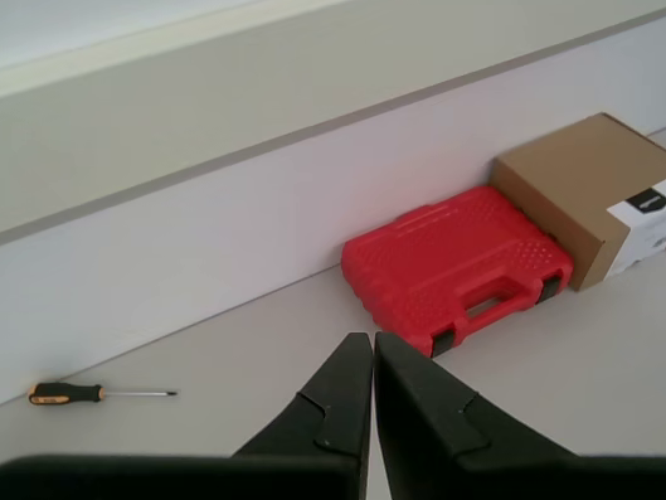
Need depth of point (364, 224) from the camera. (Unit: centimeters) Around 61.1 cm.
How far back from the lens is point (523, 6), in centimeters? Around 45.4 cm.
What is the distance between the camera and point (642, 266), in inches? Around 25.1 in.
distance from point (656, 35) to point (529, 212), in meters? Around 0.280 m.
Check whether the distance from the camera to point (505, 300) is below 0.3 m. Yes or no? No.
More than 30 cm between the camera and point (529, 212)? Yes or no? Yes.
